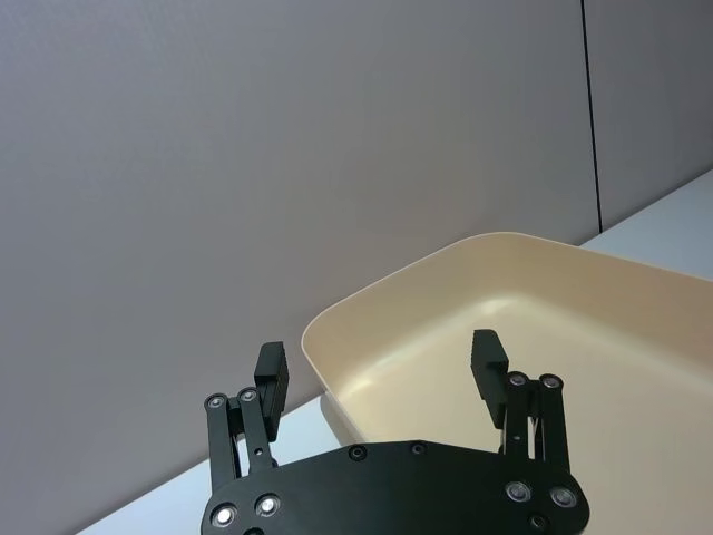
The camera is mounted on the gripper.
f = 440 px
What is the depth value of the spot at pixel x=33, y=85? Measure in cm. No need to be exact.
27 cm
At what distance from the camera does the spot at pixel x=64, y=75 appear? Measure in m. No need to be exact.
0.28 m
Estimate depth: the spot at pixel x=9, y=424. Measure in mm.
314 mm
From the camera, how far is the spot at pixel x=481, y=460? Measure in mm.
118 mm
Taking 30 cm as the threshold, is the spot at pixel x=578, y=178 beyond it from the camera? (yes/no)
yes
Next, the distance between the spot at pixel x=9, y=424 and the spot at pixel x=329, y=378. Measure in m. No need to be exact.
0.24 m
